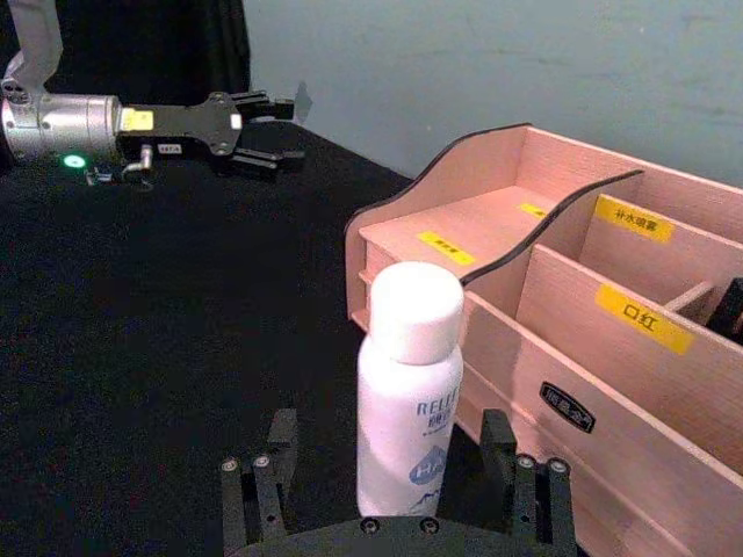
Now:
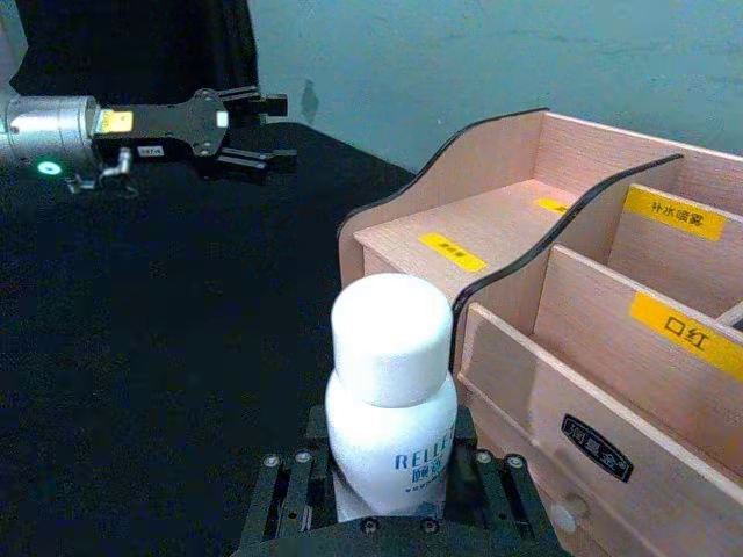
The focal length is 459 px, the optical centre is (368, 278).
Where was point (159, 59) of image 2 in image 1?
[155, 55]
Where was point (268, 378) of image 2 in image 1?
[279, 358]
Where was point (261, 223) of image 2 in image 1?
[261, 218]
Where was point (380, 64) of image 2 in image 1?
[374, 72]
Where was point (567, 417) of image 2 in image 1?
[544, 383]
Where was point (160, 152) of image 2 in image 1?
[179, 150]
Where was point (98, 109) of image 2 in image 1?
[120, 108]
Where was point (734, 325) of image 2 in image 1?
[677, 311]
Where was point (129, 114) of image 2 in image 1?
[149, 113]
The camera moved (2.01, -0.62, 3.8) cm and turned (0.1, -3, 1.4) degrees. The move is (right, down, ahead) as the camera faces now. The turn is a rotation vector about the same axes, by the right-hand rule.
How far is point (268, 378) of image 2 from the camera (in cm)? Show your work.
Same point in image 1: (279, 358)
Lens distortion: small
Corrected for the turn = (279, 358) rotated by (-0.1, 3, -1.4) degrees = (306, 360)
Disparity in x = 306 - 268 = 38 px
Pixels from centre = 306 - 368 = -62 px
Depth = (focal length * move right - pixels from centre * move ahead) / disparity = (459 * 2.01 - (-62) * 3.8) / 38 = (922.59 - (-235.6)) / 38 = 1158.19 / 38 = 30.5 cm
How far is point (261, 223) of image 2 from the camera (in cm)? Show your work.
Same point in image 1: (261, 218)
Lens distortion: small
Corrected for the turn = (261, 218) rotated by (-0.1, 3, -1.4) degrees = (285, 222)
Disparity in x = 285 - 261 = 24 px
Pixels from centre = 285 - 368 = -83 px
Depth = (focal length * move right - pixels from centre * move ahead) / disparity = (459 * 2.01 - (-83) * 3.8) / 24 = (922.59 - (-315.4)) / 24 = 1237.99 / 24 = 51.6 cm
